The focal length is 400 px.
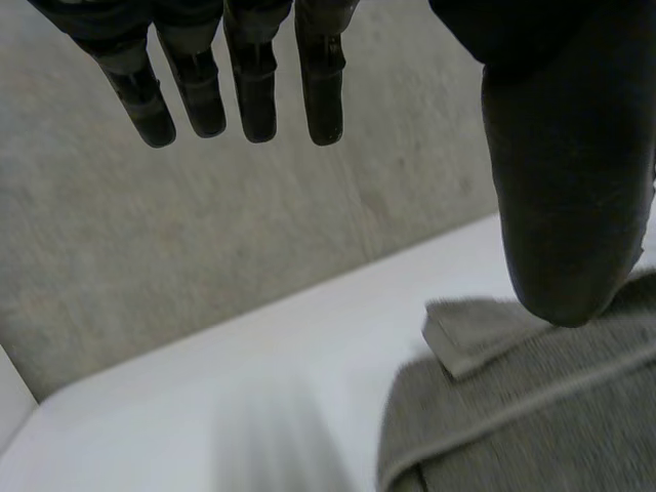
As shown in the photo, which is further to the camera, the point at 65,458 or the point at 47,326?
the point at 47,326

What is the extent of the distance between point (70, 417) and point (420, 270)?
1.692 feet

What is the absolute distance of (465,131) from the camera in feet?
2.334

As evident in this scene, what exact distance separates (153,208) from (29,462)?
0.342m

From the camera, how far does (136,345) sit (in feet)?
2.066

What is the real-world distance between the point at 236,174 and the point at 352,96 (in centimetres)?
22.3

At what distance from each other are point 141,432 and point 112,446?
0.099 feet

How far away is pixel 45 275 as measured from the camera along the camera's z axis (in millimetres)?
575

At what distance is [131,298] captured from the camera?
2.013 ft

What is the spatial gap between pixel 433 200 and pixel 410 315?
0.292 m

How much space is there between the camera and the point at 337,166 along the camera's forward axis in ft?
2.168

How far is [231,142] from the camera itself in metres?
0.607

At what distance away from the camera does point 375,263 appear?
0.699 meters

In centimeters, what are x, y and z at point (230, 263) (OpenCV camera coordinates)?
(-15.8, 2.3, 64.4)

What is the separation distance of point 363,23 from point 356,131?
16.5 cm

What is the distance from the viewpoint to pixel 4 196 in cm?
54.1

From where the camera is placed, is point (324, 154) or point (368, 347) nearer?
point (368, 347)

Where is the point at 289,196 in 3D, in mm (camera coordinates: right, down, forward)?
(-63, -86, 648)

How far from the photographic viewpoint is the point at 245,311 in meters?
0.665

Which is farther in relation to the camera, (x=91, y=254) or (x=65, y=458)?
(x=91, y=254)

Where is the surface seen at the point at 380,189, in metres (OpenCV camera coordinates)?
(0.089, -0.103, 0.690)
